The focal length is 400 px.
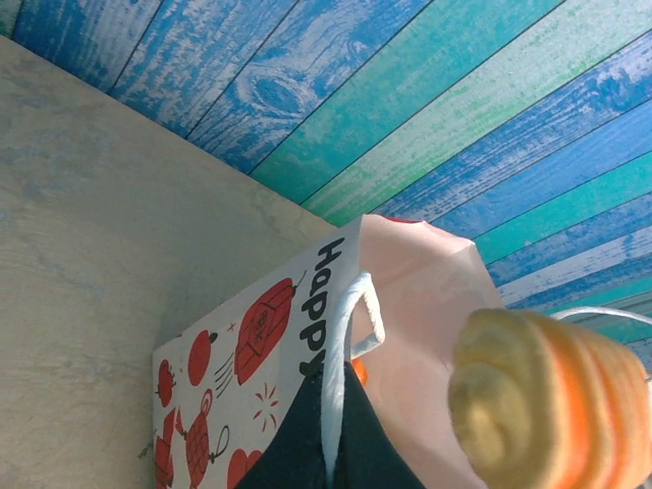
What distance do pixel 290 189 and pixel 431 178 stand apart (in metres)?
0.206

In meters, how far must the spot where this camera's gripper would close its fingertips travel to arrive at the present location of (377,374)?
0.221

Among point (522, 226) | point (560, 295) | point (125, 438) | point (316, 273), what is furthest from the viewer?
point (560, 295)

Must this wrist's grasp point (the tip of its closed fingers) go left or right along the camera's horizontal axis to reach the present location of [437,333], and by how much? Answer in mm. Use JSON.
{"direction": "right", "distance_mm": 74}

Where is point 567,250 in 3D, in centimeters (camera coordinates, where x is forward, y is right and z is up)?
(73.2, 44.6, -0.9)

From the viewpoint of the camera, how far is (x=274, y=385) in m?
0.188

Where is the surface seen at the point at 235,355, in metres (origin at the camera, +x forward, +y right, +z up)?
(0.229, -0.053, -0.063)

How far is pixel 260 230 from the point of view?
508mm

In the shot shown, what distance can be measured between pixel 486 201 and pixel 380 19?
13.23 inches

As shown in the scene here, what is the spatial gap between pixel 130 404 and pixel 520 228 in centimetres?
62.8

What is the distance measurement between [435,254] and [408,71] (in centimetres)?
27.5

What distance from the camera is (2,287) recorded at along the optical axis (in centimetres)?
29.1

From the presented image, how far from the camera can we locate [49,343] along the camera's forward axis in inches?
11.71

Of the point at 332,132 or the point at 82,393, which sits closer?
the point at 82,393

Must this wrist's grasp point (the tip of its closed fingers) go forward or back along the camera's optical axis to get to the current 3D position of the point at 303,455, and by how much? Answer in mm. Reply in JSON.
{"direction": "back", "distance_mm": 39}

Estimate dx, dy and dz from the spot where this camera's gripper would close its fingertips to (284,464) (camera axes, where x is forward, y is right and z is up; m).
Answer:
(-0.041, -0.007, 0.003)

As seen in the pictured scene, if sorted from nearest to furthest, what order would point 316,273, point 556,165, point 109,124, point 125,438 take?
point 316,273 → point 125,438 → point 109,124 → point 556,165

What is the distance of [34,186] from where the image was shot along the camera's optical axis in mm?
337

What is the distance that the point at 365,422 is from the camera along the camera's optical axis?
6.4 centimetres

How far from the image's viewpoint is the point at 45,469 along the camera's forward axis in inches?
10.47

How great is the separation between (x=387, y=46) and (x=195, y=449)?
406mm

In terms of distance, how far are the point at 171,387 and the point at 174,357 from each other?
0.073ft

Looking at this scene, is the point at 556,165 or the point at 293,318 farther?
the point at 556,165

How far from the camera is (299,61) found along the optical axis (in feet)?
1.406

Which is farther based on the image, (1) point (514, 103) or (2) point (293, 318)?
(1) point (514, 103)

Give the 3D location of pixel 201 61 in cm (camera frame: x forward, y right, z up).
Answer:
(42.4, -13.6, 19.7)

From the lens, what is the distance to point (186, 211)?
439mm
